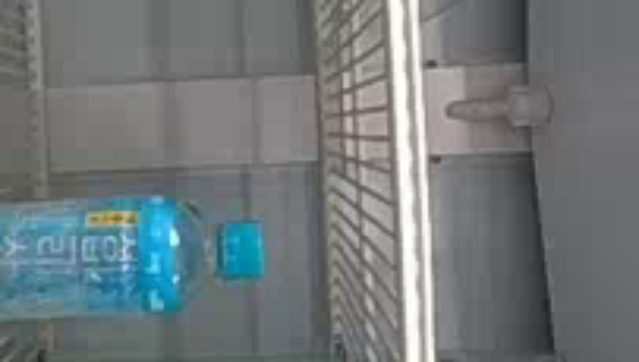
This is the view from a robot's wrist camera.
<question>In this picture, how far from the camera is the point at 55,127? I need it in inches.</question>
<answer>About 25.1 inches.</answer>
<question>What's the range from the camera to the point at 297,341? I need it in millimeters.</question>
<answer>About 701 millimeters.</answer>
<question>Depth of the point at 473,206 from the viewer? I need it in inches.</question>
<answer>About 27.2 inches.</answer>
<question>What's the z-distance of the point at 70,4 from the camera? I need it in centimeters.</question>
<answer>About 63.8 centimeters.</answer>
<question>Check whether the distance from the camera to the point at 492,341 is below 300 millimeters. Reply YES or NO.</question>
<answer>NO.</answer>
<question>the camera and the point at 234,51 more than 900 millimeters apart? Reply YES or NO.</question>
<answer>NO.</answer>
